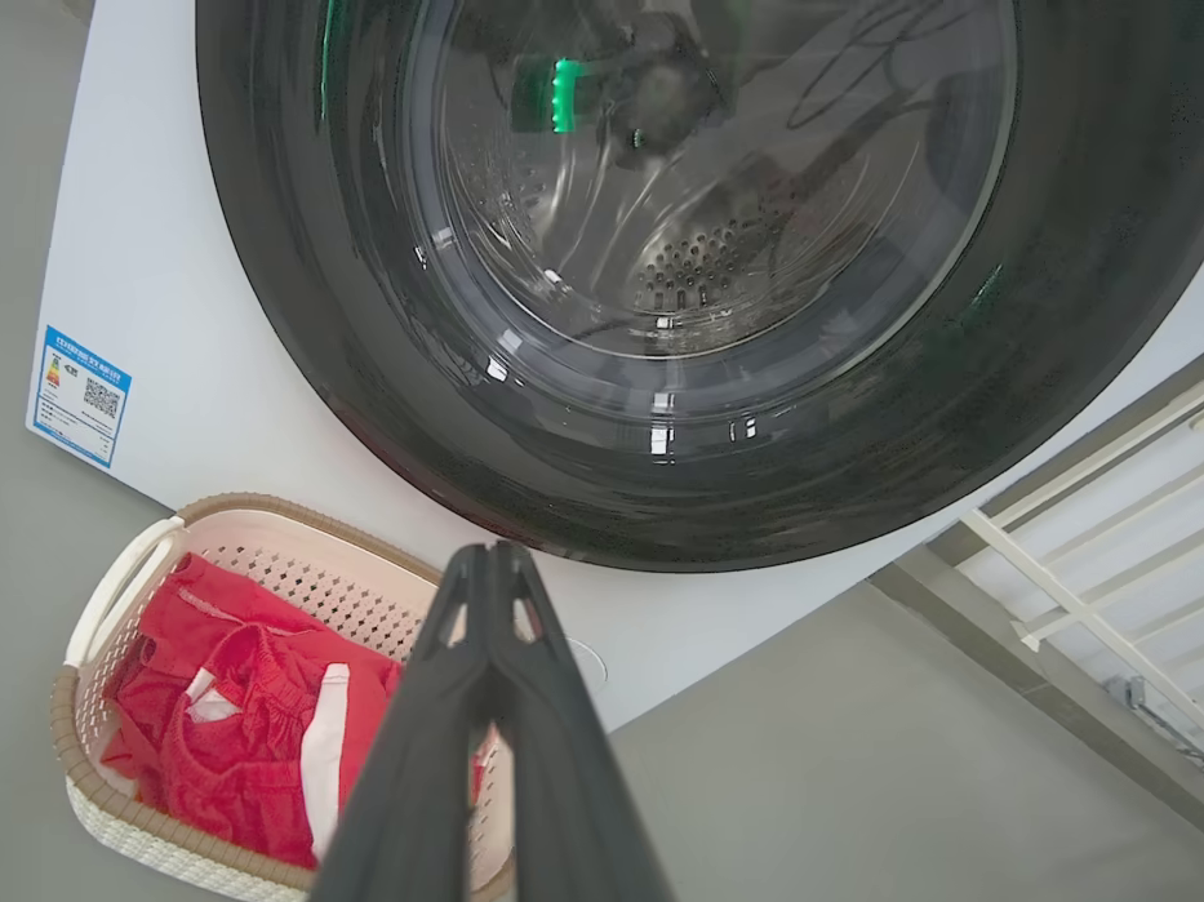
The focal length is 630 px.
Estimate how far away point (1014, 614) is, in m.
1.354
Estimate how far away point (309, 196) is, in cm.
31.9
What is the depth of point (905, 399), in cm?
33.1
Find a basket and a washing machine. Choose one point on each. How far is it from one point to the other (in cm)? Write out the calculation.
Basket: at (334, 572), depth ≈ 46.5 cm
Washing machine: at (649, 285), depth ≈ 35.9 cm
Difference in the image plane ≈ 27.8 cm
Depth difference = 46.5 − 35.9 = 10.6 cm
Straight-line distance = √(difference in the image plane² + depth difference²) = √(27.8² + 10.6²) = 29.8 cm
